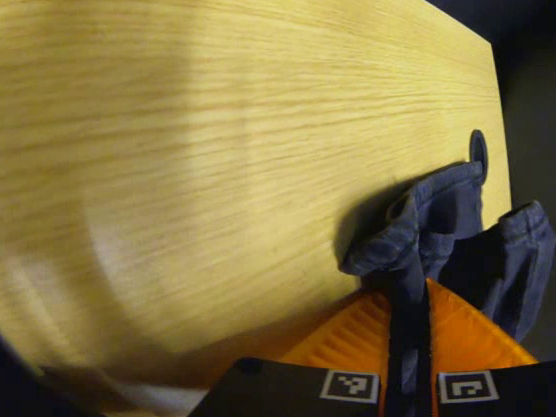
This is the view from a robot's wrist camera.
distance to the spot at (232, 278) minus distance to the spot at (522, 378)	0.049 m
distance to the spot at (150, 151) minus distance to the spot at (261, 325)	-0.025 m
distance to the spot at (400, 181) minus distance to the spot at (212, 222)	0.059 m
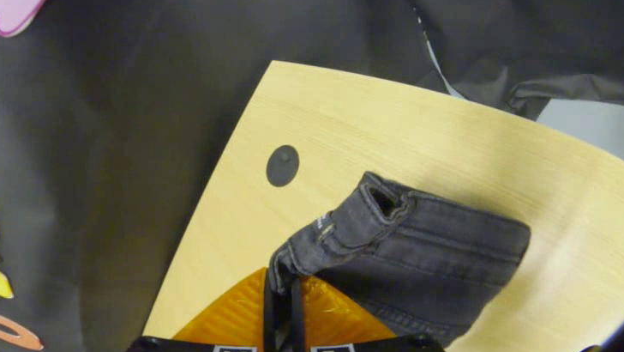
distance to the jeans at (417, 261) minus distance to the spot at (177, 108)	-0.198 m
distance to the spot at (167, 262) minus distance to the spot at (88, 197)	0.162 m
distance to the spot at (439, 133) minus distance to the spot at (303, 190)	-0.084 m
